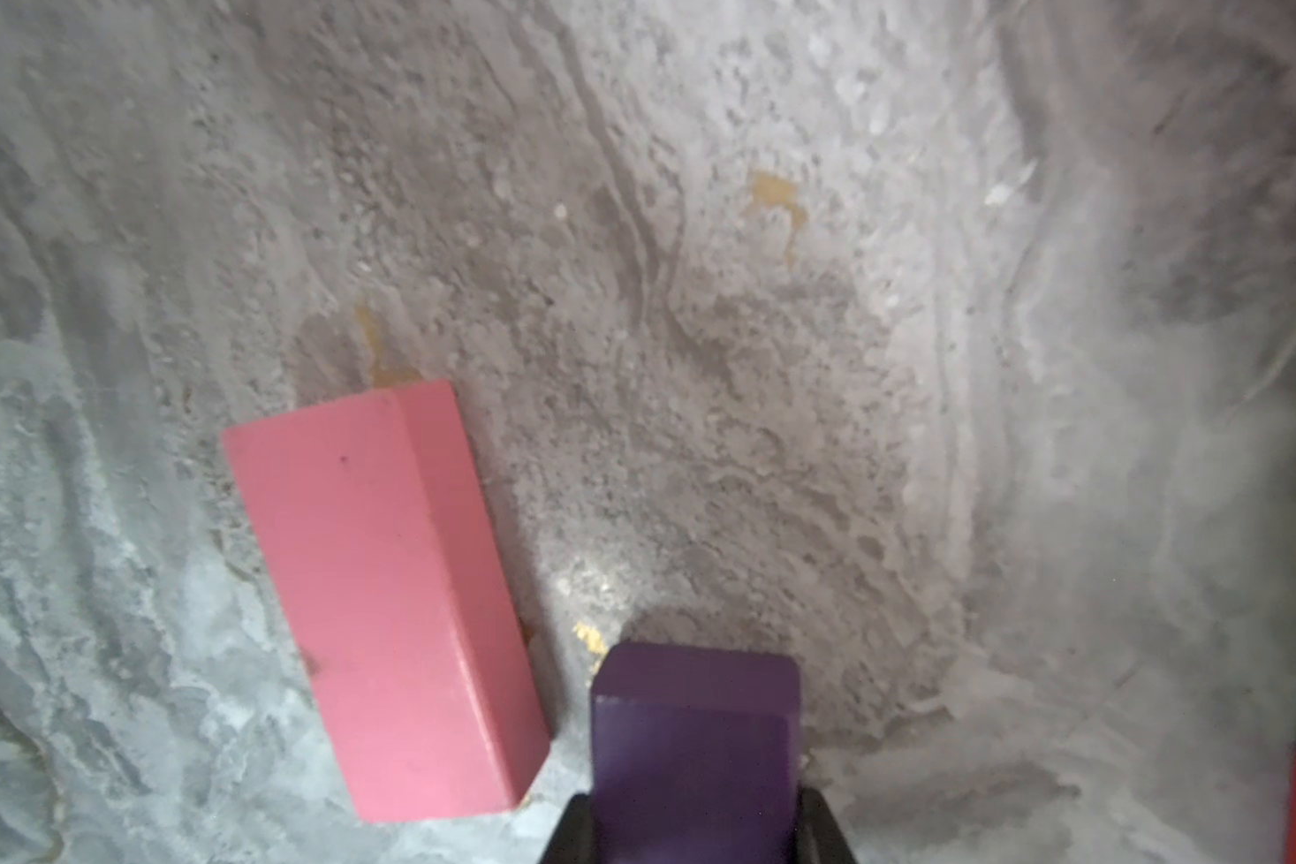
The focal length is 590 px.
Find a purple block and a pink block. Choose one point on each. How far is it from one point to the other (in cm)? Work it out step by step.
Purple block: pixel (693, 713), depth ≈ 7.8 cm
Pink block: pixel (358, 481), depth ≈ 7.8 cm
Offset in the image plane ≈ 5.3 cm
Depth offset = 7.8 − 7.8 = 0.0 cm
Straight-line distance = √(offset in the image plane² + depth offset²) = √(5.3² + 0.0²) = 5.3 cm
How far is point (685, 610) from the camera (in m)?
0.092
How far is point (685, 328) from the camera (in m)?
0.082
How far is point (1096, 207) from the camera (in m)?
0.072
